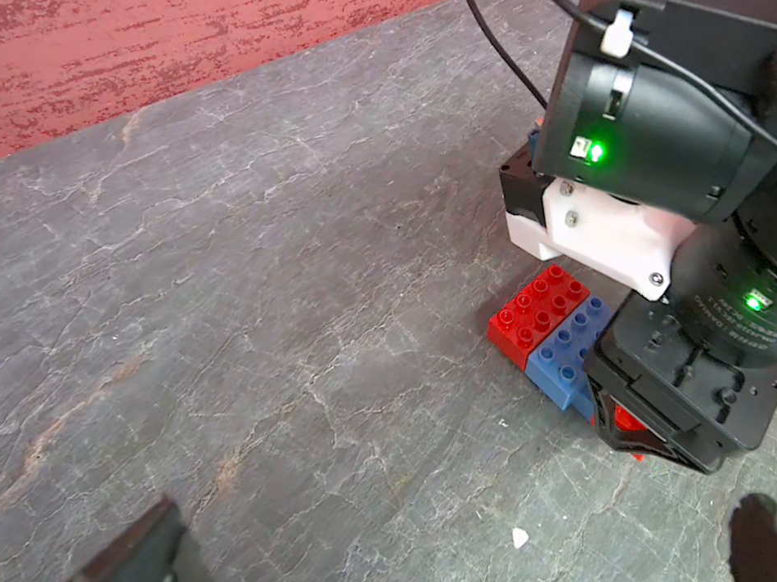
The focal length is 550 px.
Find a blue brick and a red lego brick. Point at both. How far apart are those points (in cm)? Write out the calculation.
Blue brick: pixel (556, 371), depth ≈ 32.2 cm
Red lego brick: pixel (534, 313), depth ≈ 34.6 cm
Offset in the image plane ≈ 2.9 cm
Depth offset = 34.6 - 32.2 = 2.4 cm
Straight-line distance = √(offset in the image plane² + depth offset²) = √(2.9² + 2.4²) = 3.8 cm
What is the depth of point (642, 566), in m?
0.294
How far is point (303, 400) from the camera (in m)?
0.344
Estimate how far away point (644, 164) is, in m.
0.159
